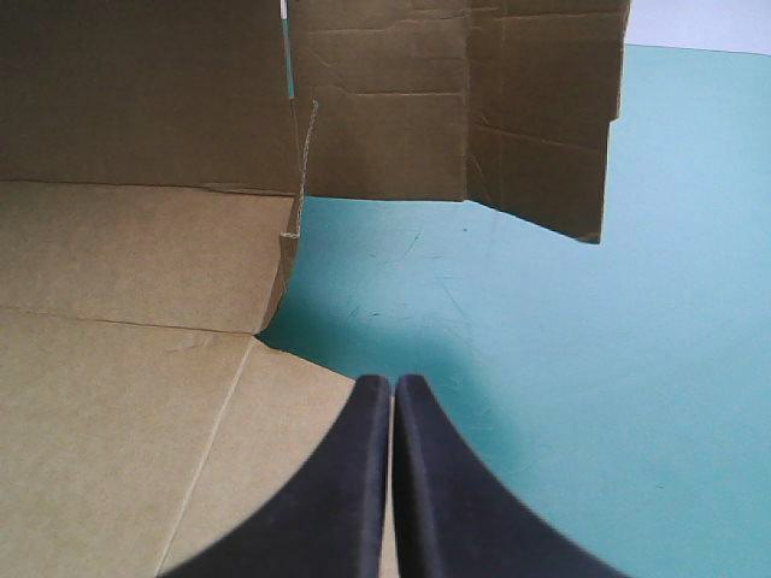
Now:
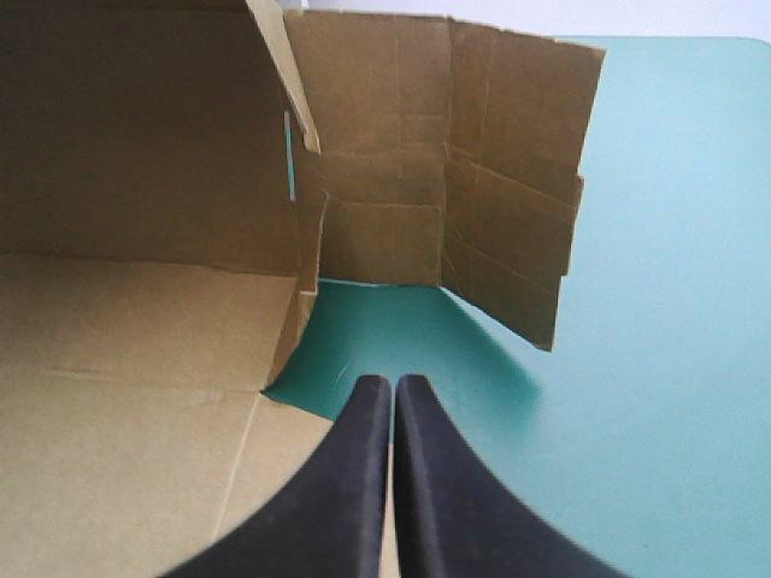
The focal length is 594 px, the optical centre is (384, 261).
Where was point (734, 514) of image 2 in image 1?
[750, 470]
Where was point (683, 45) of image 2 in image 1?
[702, 53]
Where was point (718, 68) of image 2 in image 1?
[736, 75]
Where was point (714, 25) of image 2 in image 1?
[732, 39]
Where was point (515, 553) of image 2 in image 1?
on the gripper
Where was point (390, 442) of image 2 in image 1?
on the gripper
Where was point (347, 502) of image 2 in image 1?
on the gripper
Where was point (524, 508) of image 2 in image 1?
on the gripper
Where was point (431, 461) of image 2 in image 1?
on the gripper
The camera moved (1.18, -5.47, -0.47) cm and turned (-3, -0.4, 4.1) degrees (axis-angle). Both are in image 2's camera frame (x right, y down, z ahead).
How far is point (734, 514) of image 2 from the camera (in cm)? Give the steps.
In image 1: (750, 470)
Lens distortion: small
Without the rotation = (750, 470) rotated by (3, 0.4, -4.1) degrees = (763, 410)
Parallax in y = 410 - 514 = -104 px
Pixels from centre = 410 - 261 = 149 px
Depth = (focal length * move down - pixels from centre * move ahead) / parallax = (594 * (-5.47) - 149 * (-0.47)) / (-104) = (-3249.18 - (-70.03)) / (-104) = -3179.15 / (-104) = 30.6 cm
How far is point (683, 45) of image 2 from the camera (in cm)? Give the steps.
In image 1: (702, 53)
Lens distortion: small
Without the rotation = (702, 53) rotated by (3, 0.4, -4.1) degrees = (697, -7)
Parallax in y = -7 - 45 = -52 px
Pixels from centre = -7 - 261 = -268 px
Depth = (focal length * move down - pixels from centre * move ahead) / parallax = (594 * (-5.47) - (-268) * (-0.47)) / (-52) = (-3249.18 - 125.96) / (-52) = -3375.14 / (-52) = 64.9 cm
